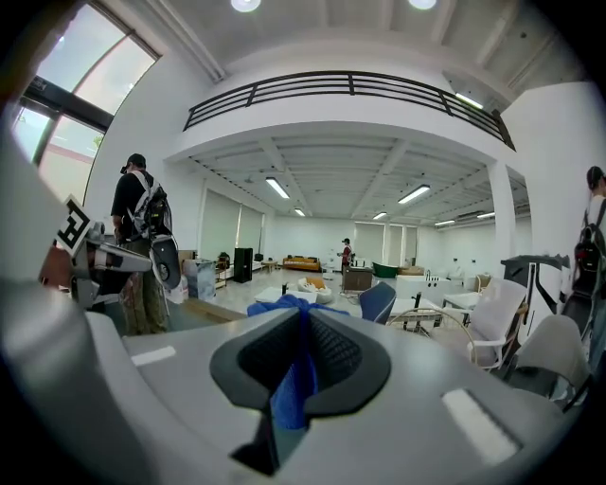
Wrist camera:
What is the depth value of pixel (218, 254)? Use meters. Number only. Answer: 3.75
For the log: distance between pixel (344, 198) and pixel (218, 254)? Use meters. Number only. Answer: 4.11
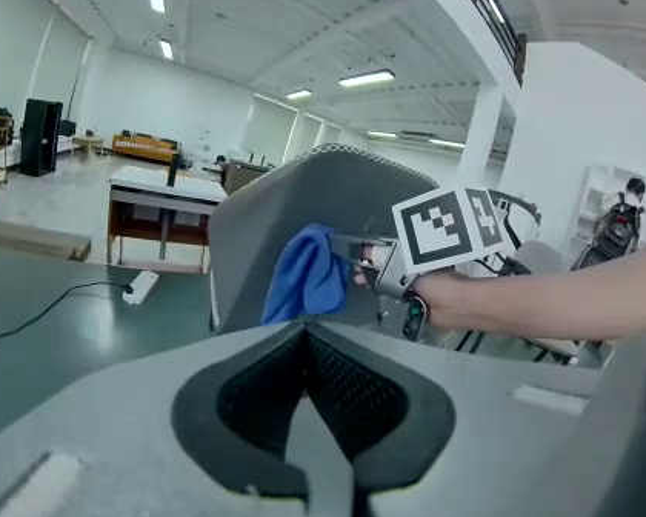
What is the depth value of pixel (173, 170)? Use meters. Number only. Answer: 0.93
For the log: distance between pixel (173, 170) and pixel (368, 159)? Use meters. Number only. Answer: 1.05
